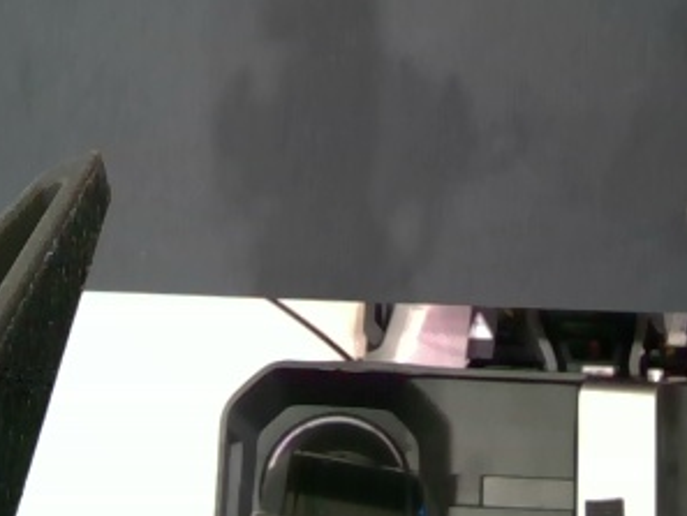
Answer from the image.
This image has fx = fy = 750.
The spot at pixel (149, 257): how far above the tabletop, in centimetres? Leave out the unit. 0.0
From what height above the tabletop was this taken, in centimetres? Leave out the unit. 39.4
